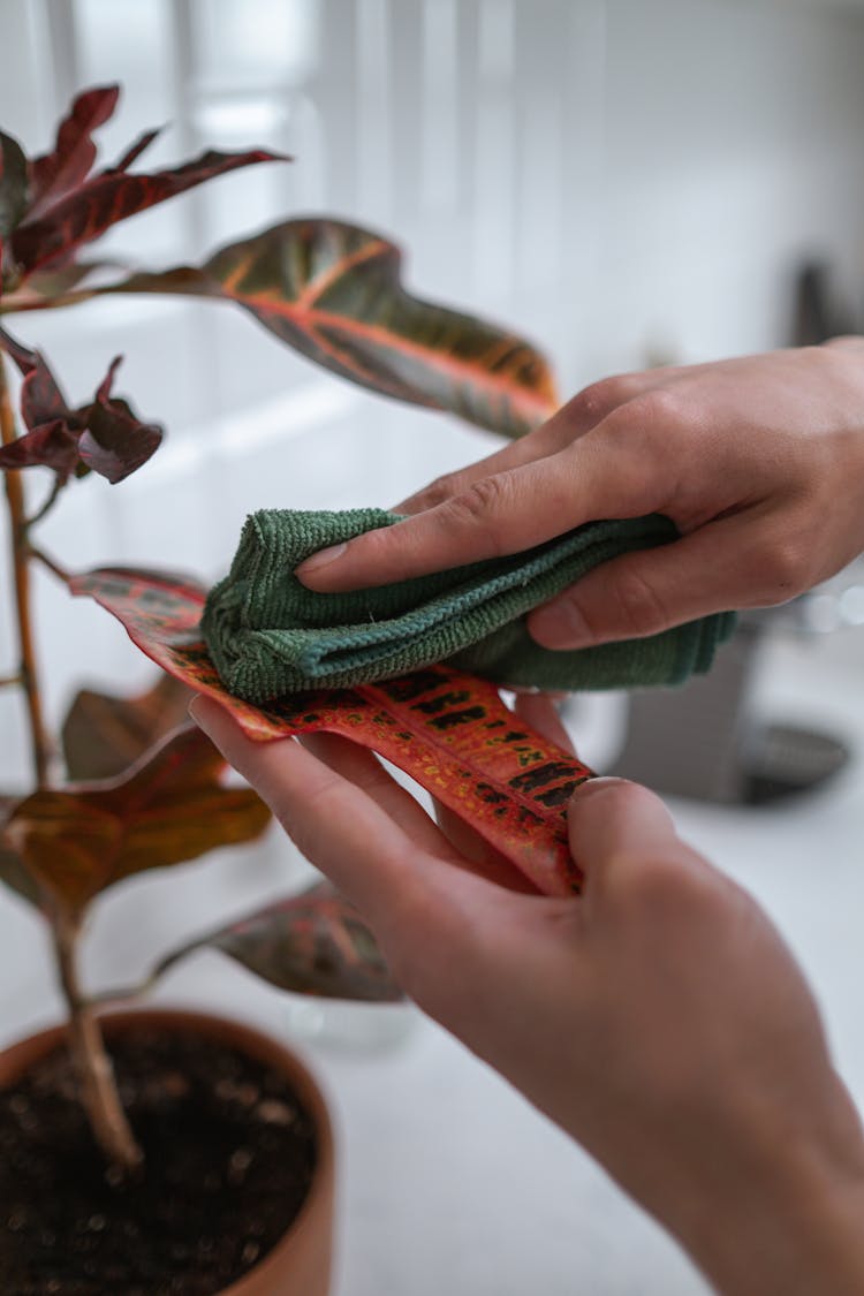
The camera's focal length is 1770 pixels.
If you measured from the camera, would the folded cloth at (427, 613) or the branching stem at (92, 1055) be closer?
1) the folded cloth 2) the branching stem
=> 1
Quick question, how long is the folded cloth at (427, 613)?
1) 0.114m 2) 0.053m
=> 1
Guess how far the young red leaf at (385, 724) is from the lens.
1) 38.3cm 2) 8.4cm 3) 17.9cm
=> 1
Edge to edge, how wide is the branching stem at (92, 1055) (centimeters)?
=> 0.9cm
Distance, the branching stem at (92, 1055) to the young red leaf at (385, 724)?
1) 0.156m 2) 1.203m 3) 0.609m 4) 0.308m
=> 1
